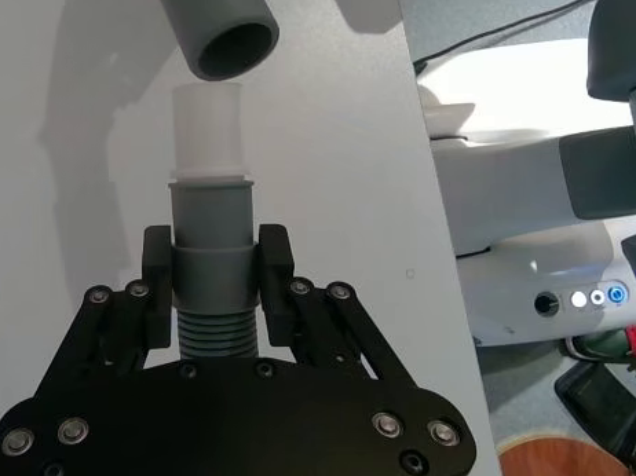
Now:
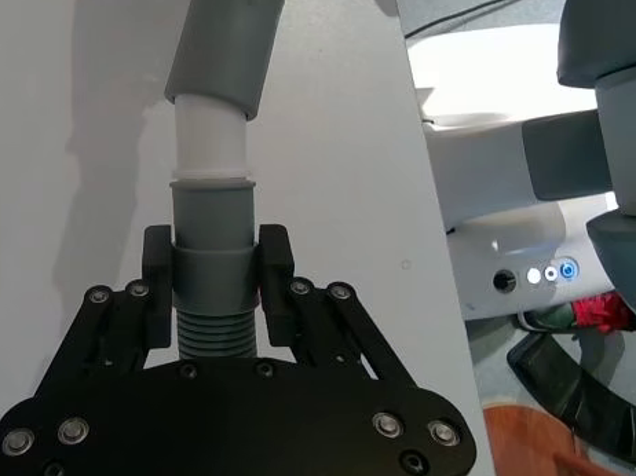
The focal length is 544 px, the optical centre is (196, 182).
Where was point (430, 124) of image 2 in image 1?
[462, 140]
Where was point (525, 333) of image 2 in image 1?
[574, 361]
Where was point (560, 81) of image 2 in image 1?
[591, 94]
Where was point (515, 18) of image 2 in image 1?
[558, 33]
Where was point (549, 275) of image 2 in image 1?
[596, 299]
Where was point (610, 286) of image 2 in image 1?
out of view
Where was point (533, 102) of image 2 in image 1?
[573, 119]
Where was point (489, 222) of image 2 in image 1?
[528, 241]
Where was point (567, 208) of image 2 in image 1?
[614, 228]
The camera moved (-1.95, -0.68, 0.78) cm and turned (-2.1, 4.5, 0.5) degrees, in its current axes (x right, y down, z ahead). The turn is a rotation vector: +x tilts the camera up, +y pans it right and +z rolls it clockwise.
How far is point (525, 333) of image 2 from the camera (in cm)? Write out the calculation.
Match in image 1: (574, 361)
Lens distortion: small
Without the rotation = (574, 361) rotated by (2.1, -4.5, -0.5) degrees = (512, 328)
Parallax in x = 512 − 525 = -13 px
Pixels from centre = 512 − 196 = 316 px
Depth = (focal length × move right − pixels from centre × move ahead) / parallax = (544 × (-1.95) − 316 × 0.78) / (-13) = (-1060.8 − 246.48) / (-13) = -1307.28 / (-13) = 100.6 cm
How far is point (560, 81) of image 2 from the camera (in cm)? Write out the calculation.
Match in image 1: (591, 94)
Lens distortion: too large to triangulate
Depth by eye ≈ 45.5 cm
